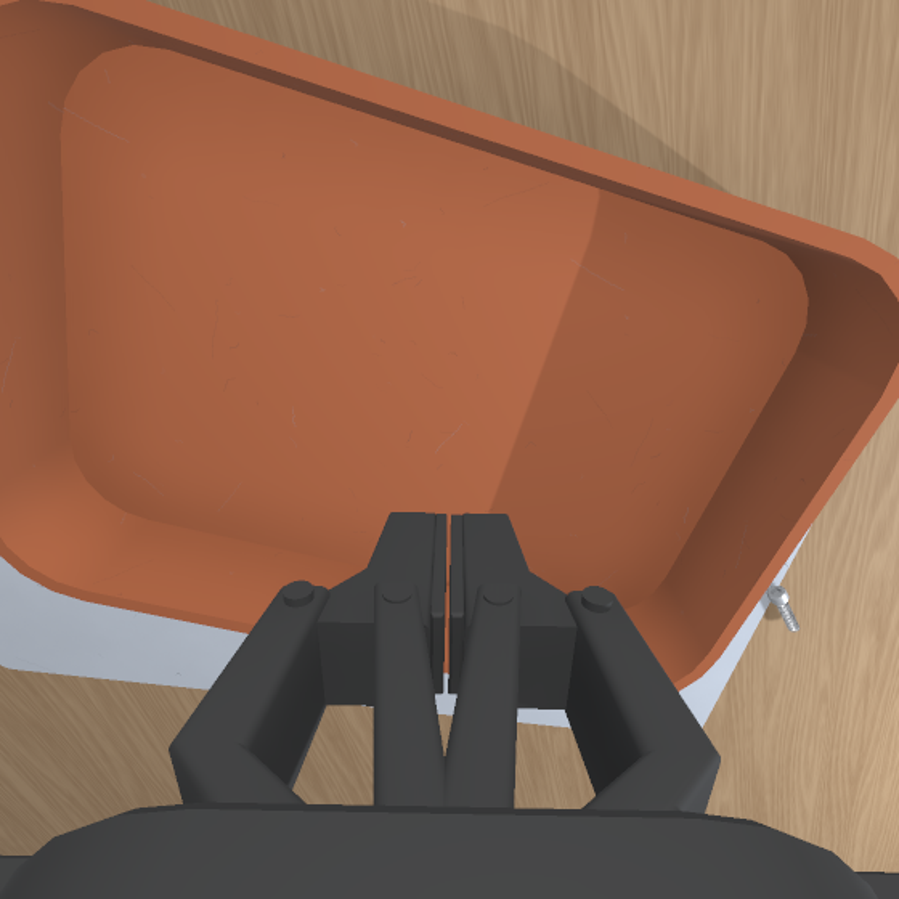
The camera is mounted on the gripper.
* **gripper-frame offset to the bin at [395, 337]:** 0.9 in to the left, 0.6 in up, 5.3 in forward
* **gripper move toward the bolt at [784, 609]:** 7.0 in to the right, 5.1 in down, 5.5 in forward
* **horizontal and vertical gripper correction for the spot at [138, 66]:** 4.3 in to the left, 4.4 in up
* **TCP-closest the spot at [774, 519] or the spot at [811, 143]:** The spot at [774, 519]
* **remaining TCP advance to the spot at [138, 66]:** 5.0 in
